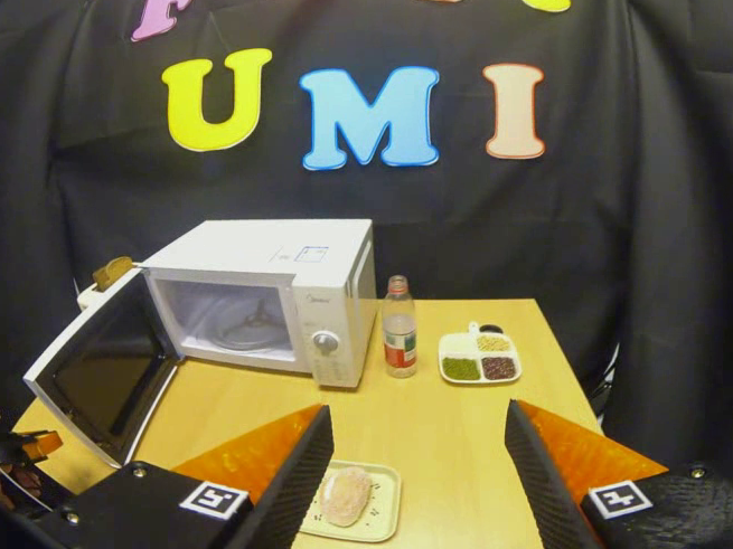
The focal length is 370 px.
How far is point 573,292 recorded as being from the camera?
0.851 metres

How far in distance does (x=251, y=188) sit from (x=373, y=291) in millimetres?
428

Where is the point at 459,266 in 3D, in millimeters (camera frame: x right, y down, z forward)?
(231, -22, 869)

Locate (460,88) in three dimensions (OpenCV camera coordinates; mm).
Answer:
(204, -491, 704)

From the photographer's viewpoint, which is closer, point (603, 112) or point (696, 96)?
point (696, 96)

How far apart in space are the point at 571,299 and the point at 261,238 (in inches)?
31.52

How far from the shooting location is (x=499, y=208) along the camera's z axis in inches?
31.57

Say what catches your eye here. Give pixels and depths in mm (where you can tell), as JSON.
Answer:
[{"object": "small pale plate", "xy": [386, 510], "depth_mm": 373}, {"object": "white microwave", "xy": [262, 299]}, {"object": "bottle", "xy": [397, 328], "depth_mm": 578}]

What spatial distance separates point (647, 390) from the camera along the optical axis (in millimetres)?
600

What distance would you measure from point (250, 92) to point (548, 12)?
2.609 feet

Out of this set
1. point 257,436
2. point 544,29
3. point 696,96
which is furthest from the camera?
point 544,29

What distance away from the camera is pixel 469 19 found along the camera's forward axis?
2.055 ft

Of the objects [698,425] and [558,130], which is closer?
[698,425]

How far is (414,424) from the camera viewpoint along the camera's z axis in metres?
0.522

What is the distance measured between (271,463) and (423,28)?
92.7 cm

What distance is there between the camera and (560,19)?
580 millimetres

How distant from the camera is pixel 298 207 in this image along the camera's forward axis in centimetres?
85.8

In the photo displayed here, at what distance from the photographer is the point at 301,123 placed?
77.1cm
